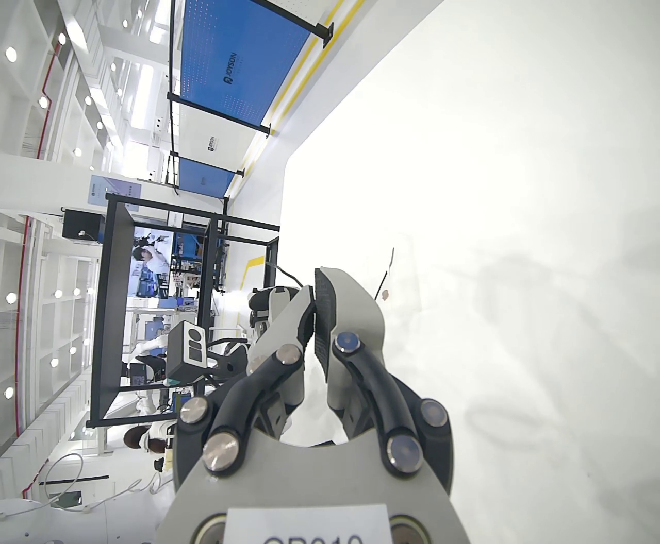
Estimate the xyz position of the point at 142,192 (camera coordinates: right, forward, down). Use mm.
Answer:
(-2841, 3897, -1326)

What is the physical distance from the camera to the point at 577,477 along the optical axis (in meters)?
0.145

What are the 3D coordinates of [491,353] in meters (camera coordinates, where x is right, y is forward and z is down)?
(0.146, 0.208, 0.067)

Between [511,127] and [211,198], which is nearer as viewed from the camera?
[511,127]

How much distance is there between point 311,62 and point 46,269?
4.560 m

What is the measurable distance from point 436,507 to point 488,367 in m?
0.201

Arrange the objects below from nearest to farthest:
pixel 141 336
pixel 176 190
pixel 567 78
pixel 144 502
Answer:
pixel 567 78 < pixel 144 502 < pixel 141 336 < pixel 176 190

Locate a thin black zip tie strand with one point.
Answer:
(389, 268)

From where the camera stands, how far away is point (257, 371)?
0.082 metres

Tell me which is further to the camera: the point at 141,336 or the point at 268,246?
the point at 141,336

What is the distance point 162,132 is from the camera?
162.96 inches

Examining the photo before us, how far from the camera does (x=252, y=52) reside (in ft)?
7.688

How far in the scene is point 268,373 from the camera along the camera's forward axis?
8.0 cm

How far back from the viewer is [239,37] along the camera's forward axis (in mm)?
2188

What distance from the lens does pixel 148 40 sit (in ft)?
10.247

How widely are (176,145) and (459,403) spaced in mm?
4833

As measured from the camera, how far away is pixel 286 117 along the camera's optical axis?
9.602 feet

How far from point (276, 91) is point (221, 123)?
1033 mm
